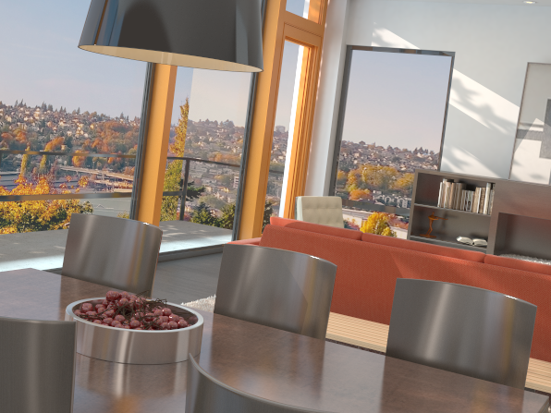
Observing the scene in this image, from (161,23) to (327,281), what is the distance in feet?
4.01

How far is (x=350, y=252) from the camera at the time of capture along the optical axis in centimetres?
507

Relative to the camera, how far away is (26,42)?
6044 mm

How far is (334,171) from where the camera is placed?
10.4 meters

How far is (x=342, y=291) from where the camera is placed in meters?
5.16

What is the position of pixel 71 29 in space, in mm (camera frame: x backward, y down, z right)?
(-6447, -1412, -1623)

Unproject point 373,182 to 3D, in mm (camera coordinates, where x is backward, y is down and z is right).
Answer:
(-10195, -301, 1224)

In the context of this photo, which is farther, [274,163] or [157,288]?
[274,163]

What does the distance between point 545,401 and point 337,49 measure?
803 cm

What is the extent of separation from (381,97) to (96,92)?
4.34m

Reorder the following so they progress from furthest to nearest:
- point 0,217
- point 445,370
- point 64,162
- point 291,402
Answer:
point 64,162 > point 0,217 > point 445,370 > point 291,402

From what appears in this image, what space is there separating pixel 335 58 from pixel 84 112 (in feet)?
14.0

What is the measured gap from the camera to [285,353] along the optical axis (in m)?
2.69

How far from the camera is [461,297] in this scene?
113 inches

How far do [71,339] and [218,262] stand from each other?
21.6 feet

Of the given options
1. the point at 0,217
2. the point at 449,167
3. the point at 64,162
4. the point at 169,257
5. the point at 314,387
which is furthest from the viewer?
the point at 449,167

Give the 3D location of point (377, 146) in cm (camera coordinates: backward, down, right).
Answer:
(-1016, -75, 127)

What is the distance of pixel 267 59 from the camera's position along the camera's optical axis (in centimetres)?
912

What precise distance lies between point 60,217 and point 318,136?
4.38 meters

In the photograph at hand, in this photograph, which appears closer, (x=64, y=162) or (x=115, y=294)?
(x=115, y=294)

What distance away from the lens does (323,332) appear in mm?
2979

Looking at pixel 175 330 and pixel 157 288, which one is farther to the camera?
pixel 157 288

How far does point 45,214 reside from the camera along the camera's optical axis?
21.4ft
